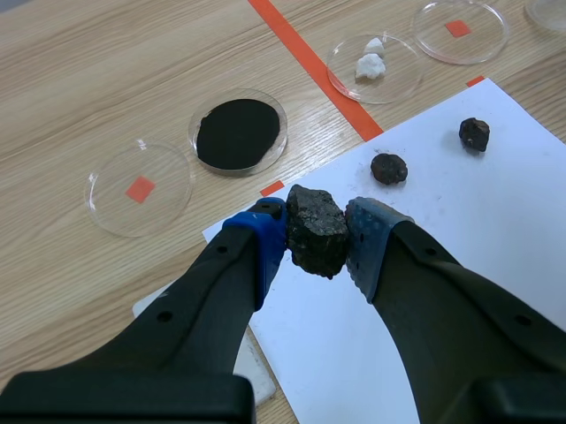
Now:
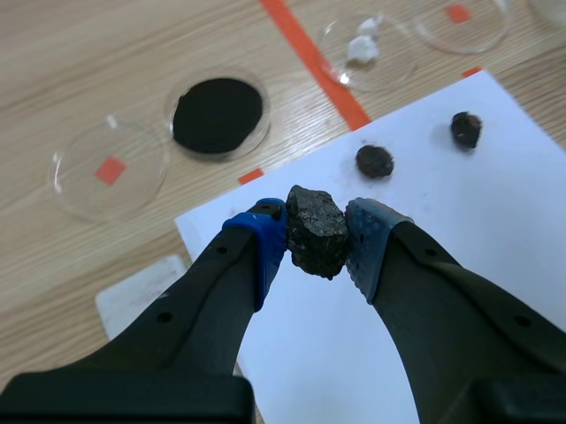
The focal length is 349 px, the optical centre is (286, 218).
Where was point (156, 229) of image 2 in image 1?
[186, 241]
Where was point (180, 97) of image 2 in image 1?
[203, 119]
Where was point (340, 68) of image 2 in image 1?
[350, 84]
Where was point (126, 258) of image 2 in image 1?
[159, 269]
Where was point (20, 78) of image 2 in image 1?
[56, 110]
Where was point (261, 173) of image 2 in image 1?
[281, 185]
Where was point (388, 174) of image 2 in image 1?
[403, 180]
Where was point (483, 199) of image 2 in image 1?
[495, 199]
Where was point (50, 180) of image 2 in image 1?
[86, 201]
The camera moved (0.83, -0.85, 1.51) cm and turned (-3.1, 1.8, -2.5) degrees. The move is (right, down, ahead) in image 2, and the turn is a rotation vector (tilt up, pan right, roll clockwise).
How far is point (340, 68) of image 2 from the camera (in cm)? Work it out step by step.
Match in image 1: (350, 84)
Lens distortion: small
Corrected for the turn = (350, 84) rotated by (3.1, -1.8, 2.5) degrees = (346, 65)
Parallax in x = 346 - 340 = 6 px, too small to triangulate
Depth: about 31.4 cm
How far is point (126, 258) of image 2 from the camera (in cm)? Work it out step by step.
Match in image 1: (159, 269)
Lens distortion: small
Corrected for the turn = (159, 269) rotated by (3.1, -1.8, 2.5) degrees = (146, 245)
Parallax in x = 146 - 126 = 20 px
Pixels from centre = 146 - 286 = -140 px
Depth = (focal length * move right - pixels from centre * move ahead) / parallax = (349 * 0.83 - (-140) * 1.51) / 20 = (289.67 - (-211.4)) / 20 = 501.07 / 20 = 25.1 cm
